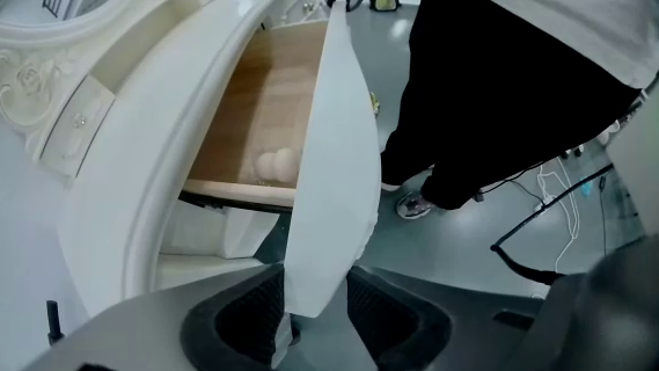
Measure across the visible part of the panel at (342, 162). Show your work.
Physical span ≈ 4.7 cm
Edges: (302, 156), (380, 169)
Span in the image = √((380 - 302)² + (169 - 156)²) = 79 px
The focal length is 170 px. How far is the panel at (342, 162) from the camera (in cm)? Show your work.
Depth = focal length · physical span / span in the image = 170 · 4.7 / 79 = 10.1 cm
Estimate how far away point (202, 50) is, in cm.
15.3
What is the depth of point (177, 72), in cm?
14.7
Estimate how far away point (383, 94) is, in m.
1.080
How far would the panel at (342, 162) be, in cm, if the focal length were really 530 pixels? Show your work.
Depth = focal length · physical span / span in the image = 530 · 4.7 / 79 = 31.5 cm
